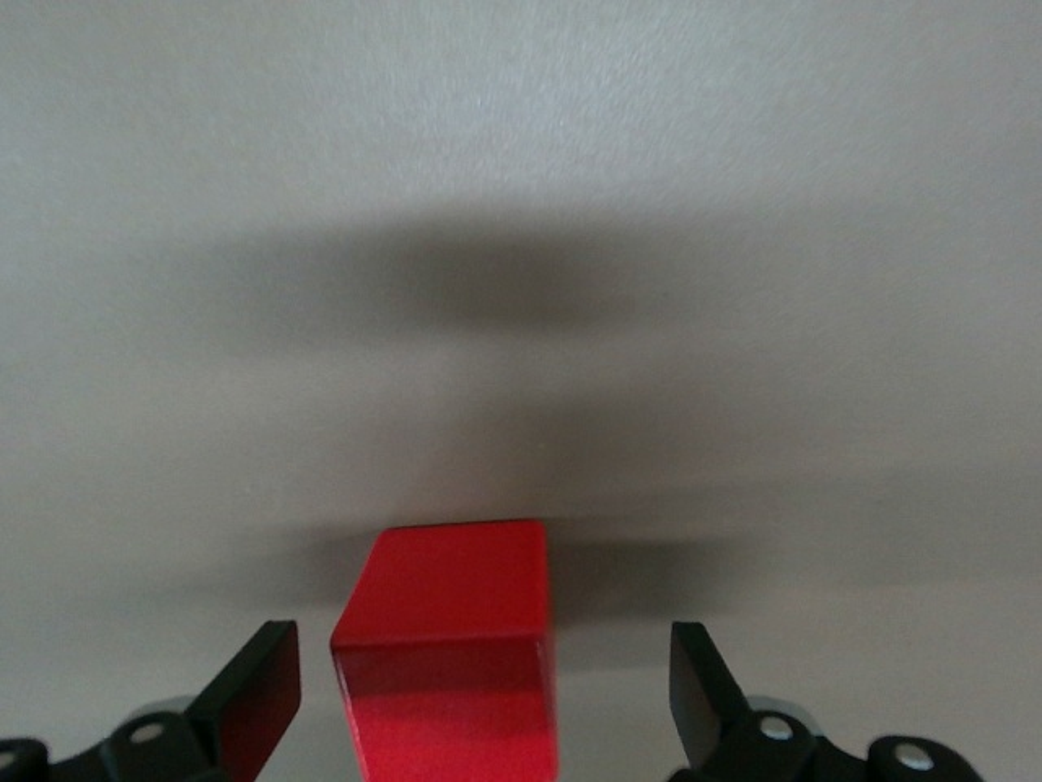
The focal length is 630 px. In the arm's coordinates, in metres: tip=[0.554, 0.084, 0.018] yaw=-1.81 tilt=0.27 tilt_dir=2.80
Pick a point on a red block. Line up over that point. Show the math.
Red block: at (450, 652)
Going straight down, the gripper lands at: (486, 636)
Error right in the picture: about -0.005 m
Error up in the picture: about 0.019 m, after correcting for the viewing angle (in raw pixels, the point is below the landing spot)
Picture right, in the arm's axes = (cos(yaw), sin(yaw)) = (cos(-1.81), sin(-1.81)) = (-0.237, -0.972)
Picture up, in the arm's axes = (-sin(yaw), cos(yaw)) = (0.972, -0.237)
Move = error right * picture right + error up * picture up = -0.005 * (-0.237, -0.972) + 0.019 * (0.972, -0.237) = (0.020, 0.000) m
New position = tip + move = (0.554, 0.084) + (0.020, 0.000) = (0.574, 0.084) m
Length of the move = sqrt(0.020^2 + 0.000^2) = 0.02000 m
Lined up before moving (within 0.02 m)? 0.02000 >= 0.02, so no
